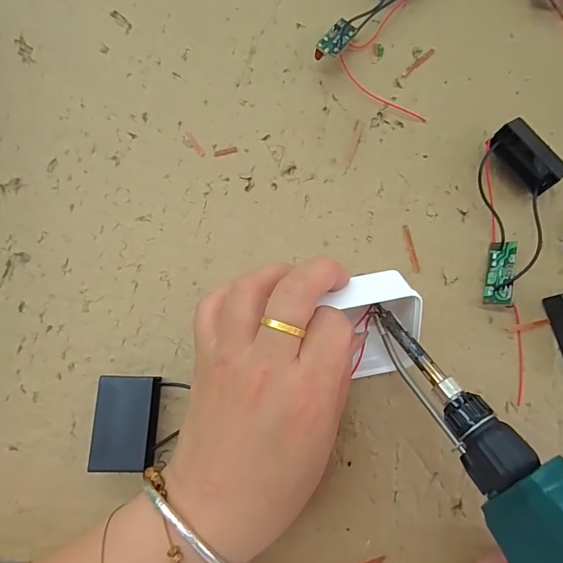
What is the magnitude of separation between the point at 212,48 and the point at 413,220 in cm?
18.7

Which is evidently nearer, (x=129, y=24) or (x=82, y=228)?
(x=82, y=228)

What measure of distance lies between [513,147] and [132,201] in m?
0.24

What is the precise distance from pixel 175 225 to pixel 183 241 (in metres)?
0.01

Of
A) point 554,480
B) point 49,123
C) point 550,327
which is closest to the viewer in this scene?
point 554,480

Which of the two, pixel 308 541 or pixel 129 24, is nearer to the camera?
pixel 308 541

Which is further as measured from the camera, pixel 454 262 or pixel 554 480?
pixel 454 262

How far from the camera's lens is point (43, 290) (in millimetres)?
241

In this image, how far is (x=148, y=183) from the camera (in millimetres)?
258

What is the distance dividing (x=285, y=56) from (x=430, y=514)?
1.004 feet

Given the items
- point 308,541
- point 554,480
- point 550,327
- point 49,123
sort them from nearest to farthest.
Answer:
point 554,480, point 308,541, point 550,327, point 49,123

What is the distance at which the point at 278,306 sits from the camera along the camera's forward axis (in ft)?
0.53

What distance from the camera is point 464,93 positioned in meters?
0.28

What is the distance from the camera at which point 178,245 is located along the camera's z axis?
0.816 feet

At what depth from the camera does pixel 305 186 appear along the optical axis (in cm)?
25.9

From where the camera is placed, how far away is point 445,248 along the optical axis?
24.9 cm

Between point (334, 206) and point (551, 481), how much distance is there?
18.0 centimetres

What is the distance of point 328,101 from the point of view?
0.27 meters

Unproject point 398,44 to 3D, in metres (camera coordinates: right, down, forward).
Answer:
(0.086, -0.173, 0.283)

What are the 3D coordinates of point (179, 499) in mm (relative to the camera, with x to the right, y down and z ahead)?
(-43, 92, 168)

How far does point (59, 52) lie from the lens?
0.916ft

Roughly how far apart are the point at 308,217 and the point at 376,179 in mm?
53

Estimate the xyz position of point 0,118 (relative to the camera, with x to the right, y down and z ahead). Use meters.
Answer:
(-0.185, -0.108, 0.268)
